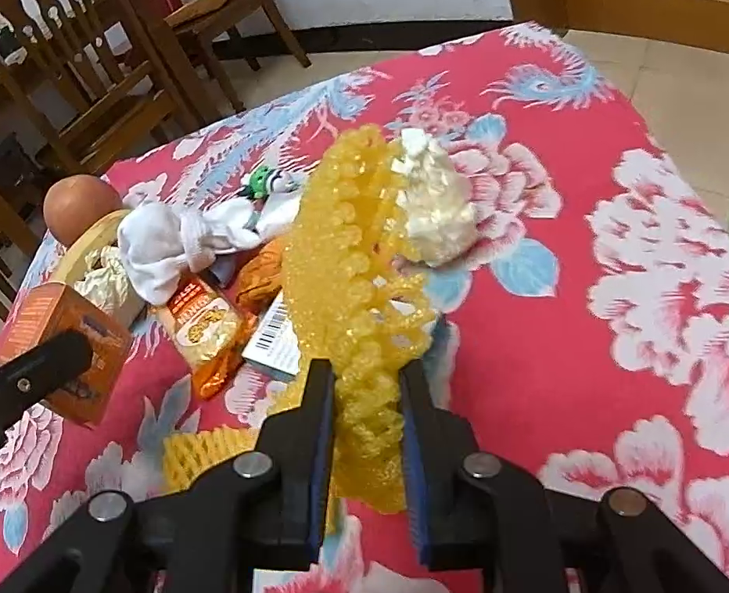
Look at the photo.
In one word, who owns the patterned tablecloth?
Unknown
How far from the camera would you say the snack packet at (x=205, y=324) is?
250 mm.
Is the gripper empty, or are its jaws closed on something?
Its jaws are closed on a piece of yellow foam netting.
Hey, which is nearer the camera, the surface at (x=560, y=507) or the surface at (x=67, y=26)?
The surface at (x=560, y=507).
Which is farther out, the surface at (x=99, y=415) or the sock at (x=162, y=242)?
The sock at (x=162, y=242).
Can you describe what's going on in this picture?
A black two-fingered gripper is holding a yellow foam net over a table covered with a red floral cloth. Behind it is a jumble of items, including a packaged snack, boxes, white fabric and a crumpled pale ball. Wooden chairs stand on a tiled floor in the background.
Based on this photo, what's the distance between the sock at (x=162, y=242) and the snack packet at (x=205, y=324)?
55 mm.
